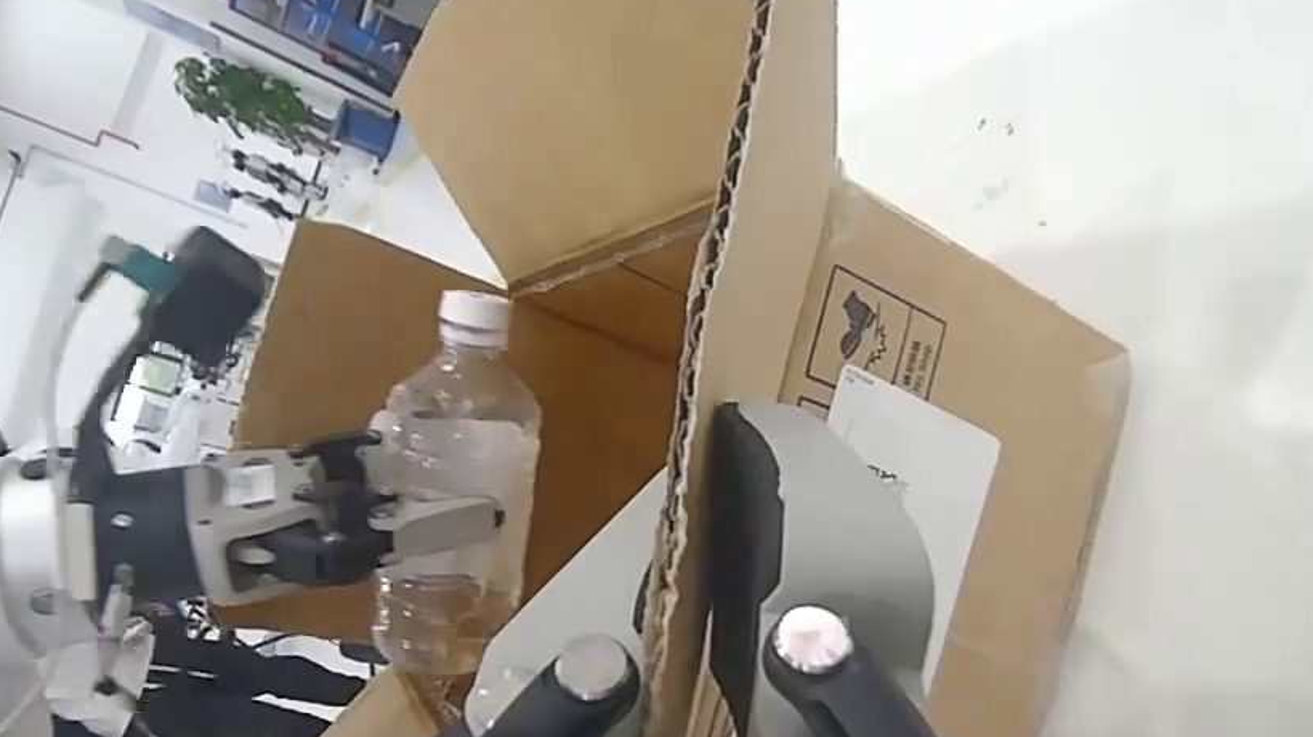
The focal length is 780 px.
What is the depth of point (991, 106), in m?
0.40
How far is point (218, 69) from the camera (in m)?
5.63
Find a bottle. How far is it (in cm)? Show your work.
Position in the image: (457, 422)
Endpoints: (455, 675), (458, 292)
Apparent size = sqrt((458 - 455)^2 + (675 - 292)^2) = 383 px
Actual size ≈ 17.9 cm
Distance from the camera = focal length * actual size / apparent size = 780 * 17.9 / 383 = 36.5 cm
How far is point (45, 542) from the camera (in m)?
0.27
